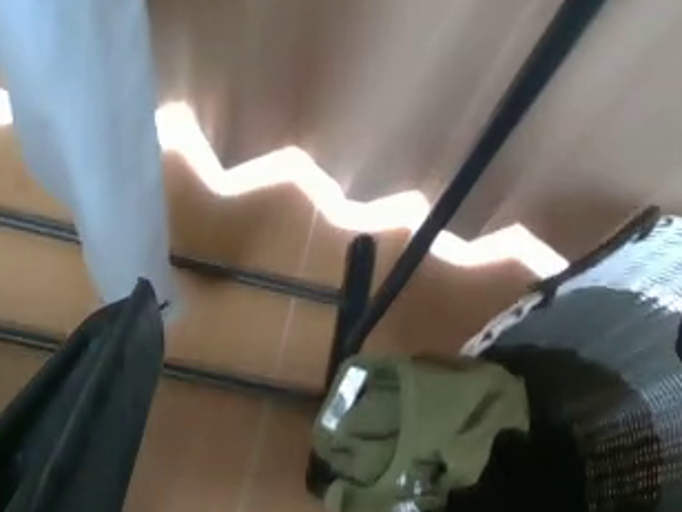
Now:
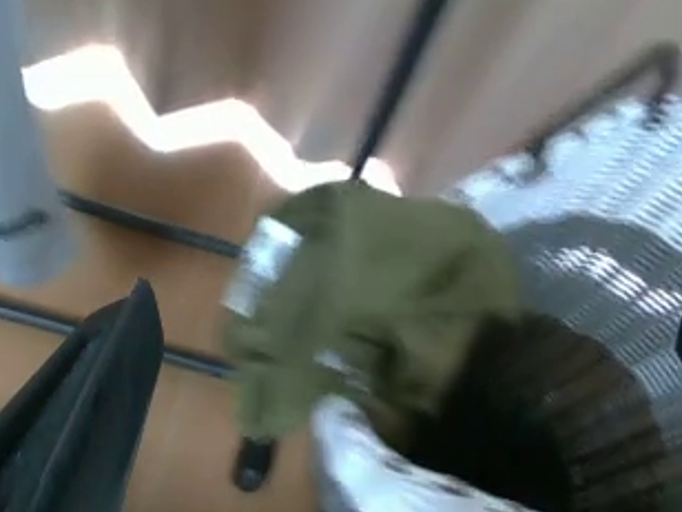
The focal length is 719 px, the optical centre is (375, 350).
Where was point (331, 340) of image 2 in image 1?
[402, 469]
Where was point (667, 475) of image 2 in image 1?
[664, 479]
